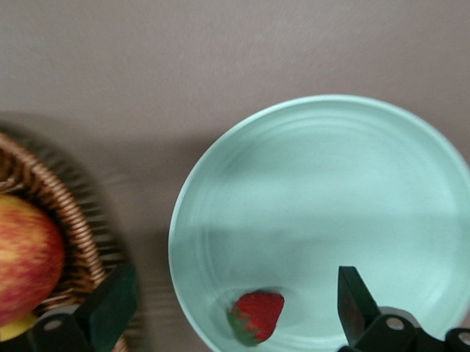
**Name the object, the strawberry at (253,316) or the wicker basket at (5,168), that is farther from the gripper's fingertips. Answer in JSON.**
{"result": "wicker basket"}

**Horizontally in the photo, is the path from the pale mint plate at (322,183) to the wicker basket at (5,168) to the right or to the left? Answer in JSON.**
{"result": "left"}

